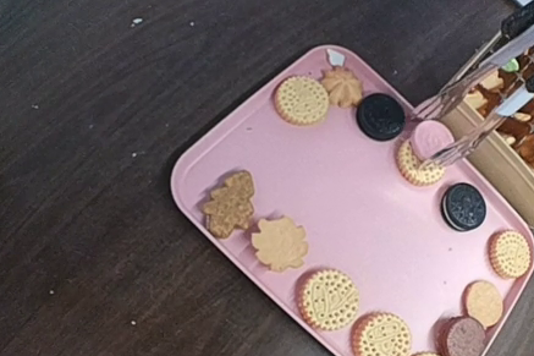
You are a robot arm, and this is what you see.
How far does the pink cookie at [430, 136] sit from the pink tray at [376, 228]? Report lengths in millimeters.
103 mm.
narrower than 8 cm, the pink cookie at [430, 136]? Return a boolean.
True
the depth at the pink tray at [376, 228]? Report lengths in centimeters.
35.0 cm.
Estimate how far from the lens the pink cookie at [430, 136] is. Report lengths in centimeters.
37.6 cm.
